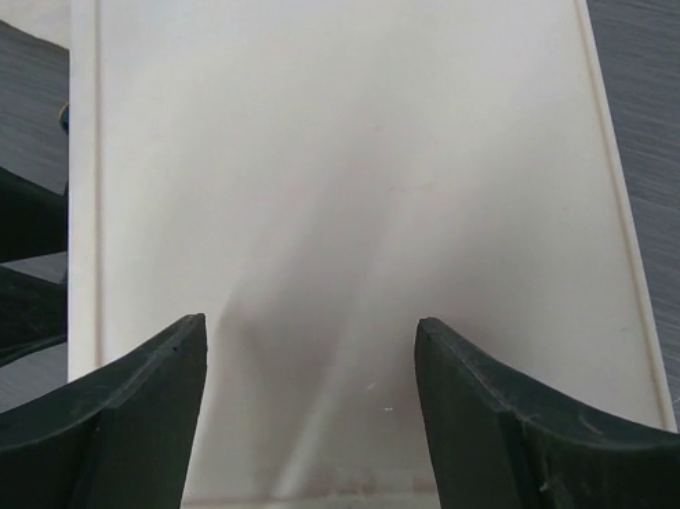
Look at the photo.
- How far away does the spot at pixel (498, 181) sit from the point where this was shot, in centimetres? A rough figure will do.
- roughly 16 cm
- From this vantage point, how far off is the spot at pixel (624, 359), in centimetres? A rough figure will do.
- roughly 15 cm
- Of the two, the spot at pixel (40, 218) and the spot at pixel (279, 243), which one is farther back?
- the spot at pixel (40, 218)
